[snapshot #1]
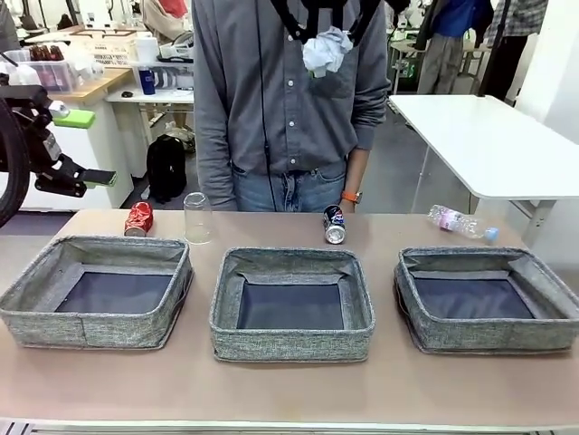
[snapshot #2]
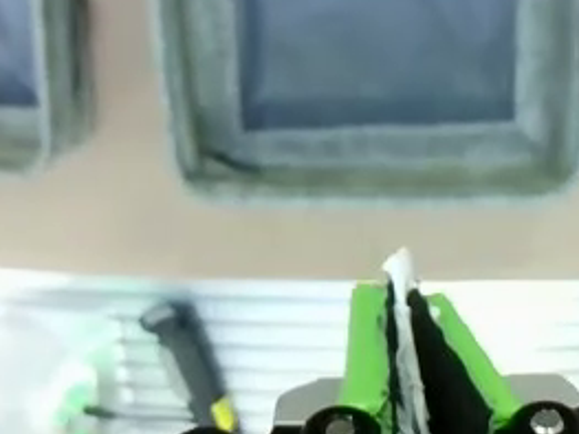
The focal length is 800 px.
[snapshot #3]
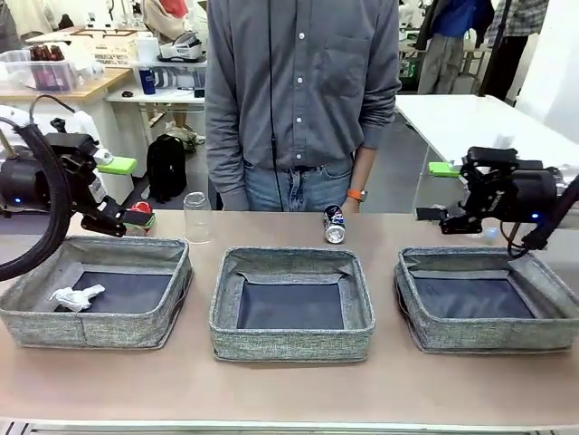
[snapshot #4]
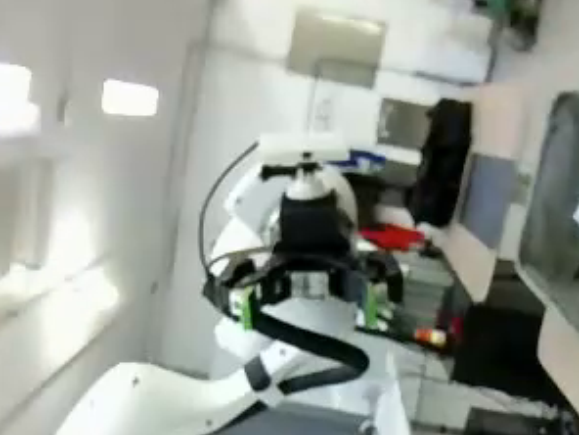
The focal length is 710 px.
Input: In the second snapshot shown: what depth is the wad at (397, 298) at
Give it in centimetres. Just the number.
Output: 14.2
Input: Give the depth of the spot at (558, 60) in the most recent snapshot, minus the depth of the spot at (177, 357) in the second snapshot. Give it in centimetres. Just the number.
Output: 302.0
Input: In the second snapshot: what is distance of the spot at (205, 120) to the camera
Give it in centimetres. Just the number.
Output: 59.9
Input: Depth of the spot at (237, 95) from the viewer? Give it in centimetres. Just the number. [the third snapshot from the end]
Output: 60.2
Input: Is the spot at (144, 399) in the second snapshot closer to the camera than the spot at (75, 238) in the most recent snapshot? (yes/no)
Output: yes
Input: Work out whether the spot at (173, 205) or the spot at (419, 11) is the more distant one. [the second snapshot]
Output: spot at (173, 205)
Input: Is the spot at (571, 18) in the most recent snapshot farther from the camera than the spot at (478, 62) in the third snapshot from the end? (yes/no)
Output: yes
